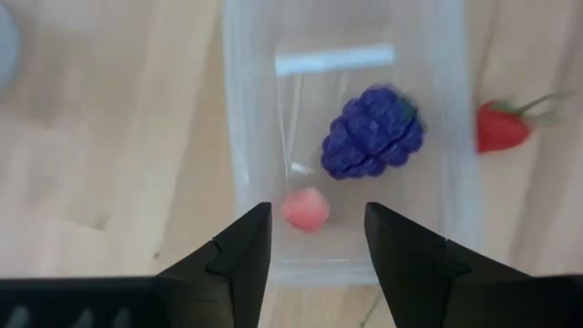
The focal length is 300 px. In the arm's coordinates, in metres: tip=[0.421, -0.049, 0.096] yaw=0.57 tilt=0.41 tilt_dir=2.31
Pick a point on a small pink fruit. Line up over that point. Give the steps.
Small pink fruit: at (305, 209)
Where the gripper would land: (319, 203)
Error right in the picture ≈ -0.008 m
Error up in the picture ≈ -0.003 m
Picture right, in the arm's axes = (cos(yaw), sin(yaw)) = (cos(0.57), sin(0.57)) = (0.842, 0.540)
Picture up, in the arm's axes = (-sin(yaw), cos(yaw)) = (-0.540, 0.842)
Move = error right × picture right + error up × picture up = -0.008 × (0.842, 0.540) + (-0.003) × (-0.540, 0.842) = (-0.005, -0.007) m
New position = tip + move = (0.421, -0.049) + (-0.005, -0.007) = (0.416, -0.056) m
Length of the move = √((-0.005)² + (-0.007)²) = 0.009 m
Lined up before moving (within 0.02 m)? 0.009 < 0.02, so yes
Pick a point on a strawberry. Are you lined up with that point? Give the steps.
Strawberry: at (501, 128)
Where the gripper would land: (319, 203)
Error right in the picture ≈ 0.105 m
Error up in the picture ≈ 0.044 m
Picture right, in the arm's axes = (cos(yaw), sin(yaw)) = (cos(0.57), sin(0.57)) = (0.842, 0.540)
Picture up, in the arm's axes = (-sin(yaw), cos(yaw)) = (-0.540, 0.842)
Move = error right × picture right + error up × picture up = 0.105 × (0.842, 0.540) + 0.044 × (-0.540, 0.842) = (0.065, 0.094) m
New position = tip + move = (0.421, -0.049) + (0.065, 0.094) = (0.486, 0.045) m
Length of the move = √(0.065² + 0.094²) = 0.114 m
Lined up (within 0.02 m)? 0.114 ≥ 0.02, so no
